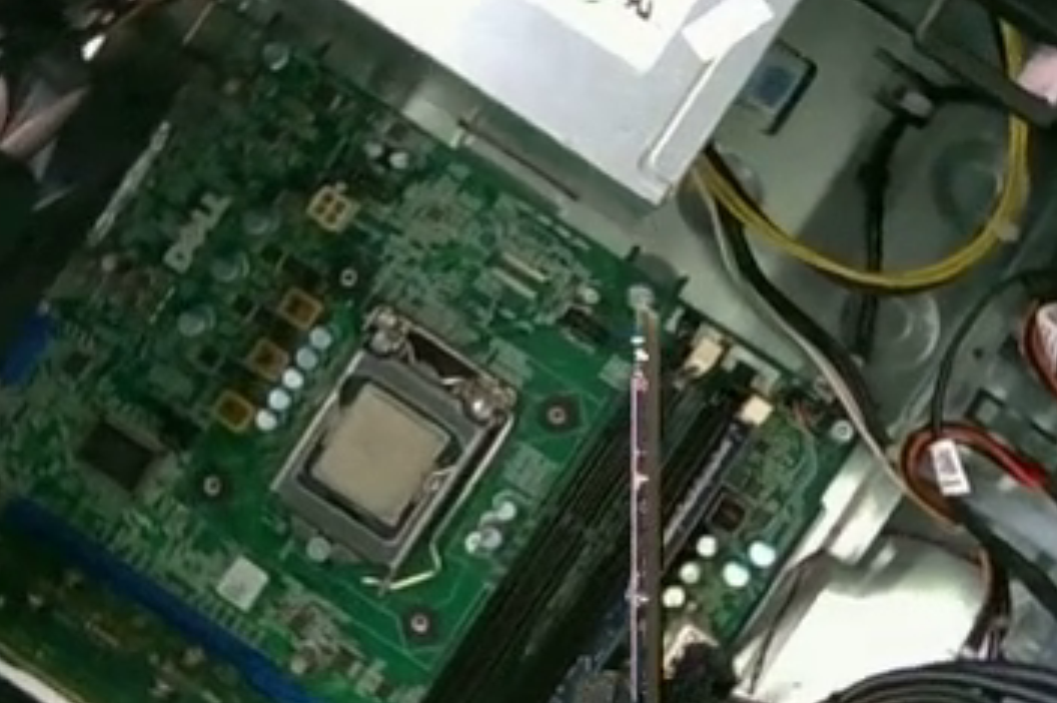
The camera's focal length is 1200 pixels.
Q: gripper aperture needed for the CPU socket located at (412, 425)? No need to be exact.
A: about 49 mm
Q: Find the distance between the CPU socket located at (412, 425) and the camera. No need to be exact.
A: about 352 mm
